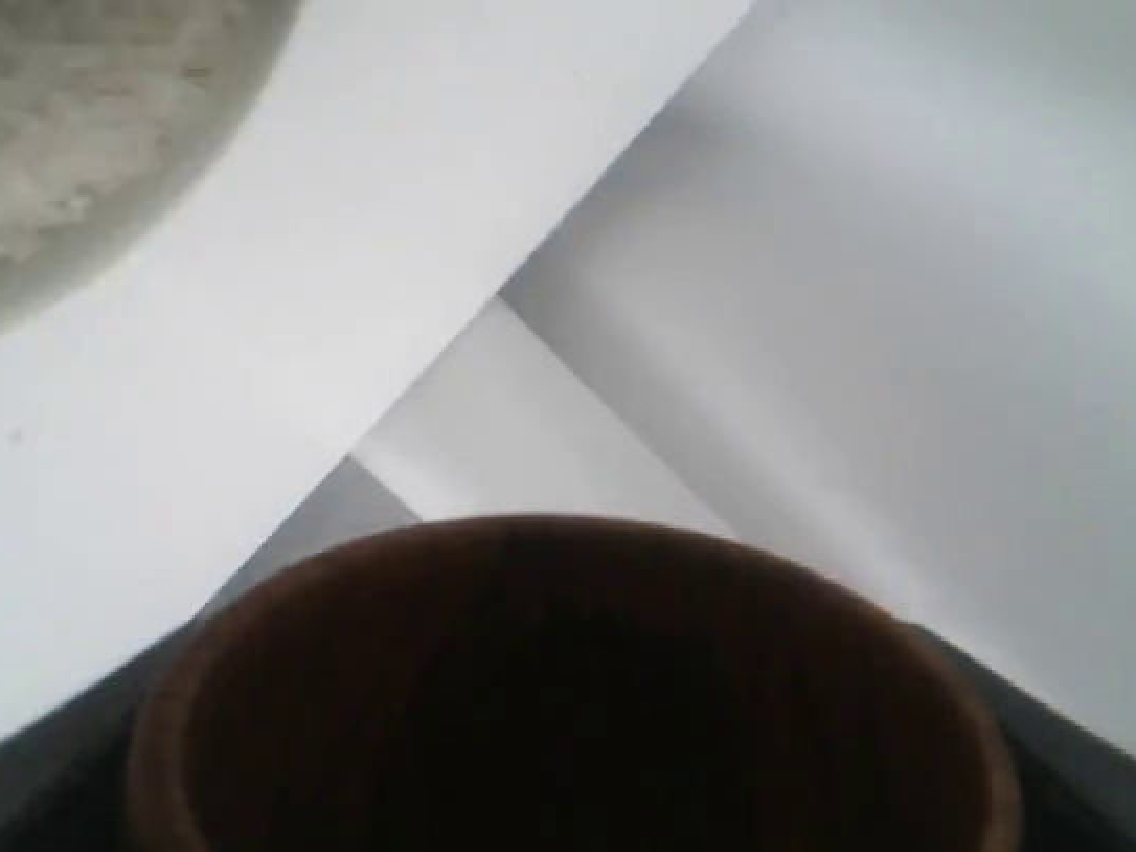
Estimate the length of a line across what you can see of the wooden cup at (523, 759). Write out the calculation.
Physical size ≈ 7.3 cm
Opposite edges: (128, 759), (1009, 759)
Size in pixels = 1009 - 128 = 881 px
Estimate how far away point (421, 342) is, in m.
0.368
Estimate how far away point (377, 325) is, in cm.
33.5
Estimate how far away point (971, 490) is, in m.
0.371
